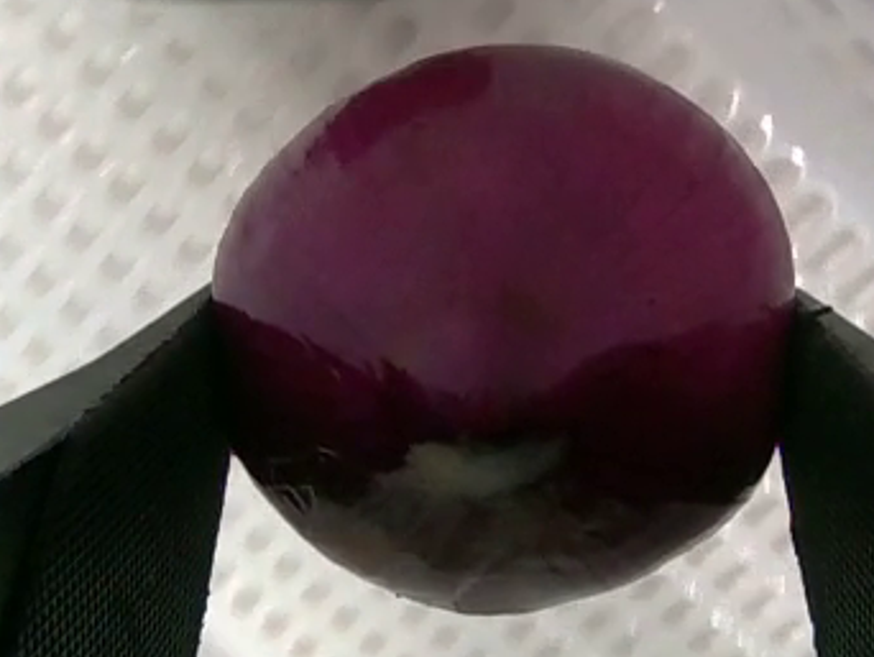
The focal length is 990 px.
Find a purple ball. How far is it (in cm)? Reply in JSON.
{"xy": [499, 297], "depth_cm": 11.5}
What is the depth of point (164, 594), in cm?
11.3
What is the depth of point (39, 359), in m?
0.231
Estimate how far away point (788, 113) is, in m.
0.190
